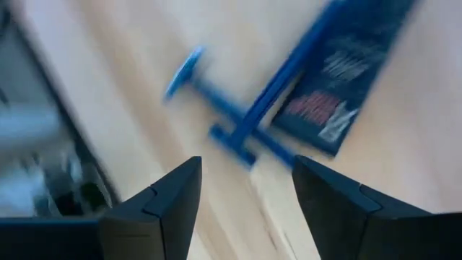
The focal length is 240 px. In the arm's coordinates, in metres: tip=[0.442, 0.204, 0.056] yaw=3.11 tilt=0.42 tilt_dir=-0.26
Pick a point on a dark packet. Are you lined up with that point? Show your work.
Dark packet: at (316, 115)
Spot straight below the gripper: (280, 136)
Offset right in the picture: about 0.022 m
Offset up in the picture: about 0.019 m
Picture right, in the arm's axes = (cos(yaw), sin(yaw)) = (cos(3.11), sin(3.11)) = (-1.000, 0.032)
Picture up, in the arm's axes = (-sin(yaw), cos(yaw)) = (-0.032, -1.000)
Move = offset right * picture right + offset up * picture up = 0.022 * (-1.000, 0.032) + 0.019 * (-0.032, -1.000) = (-0.023, -0.018) m
Target = tip + move = (0.442, 0.204) + (-0.023, -0.018) = (0.419, 0.186) m
Length of the move = sqrt((-0.023)^2 + (-0.018)^2) = 0.029 m
Lined up (within 0.02 m)? 0.029 >= 0.02, so no
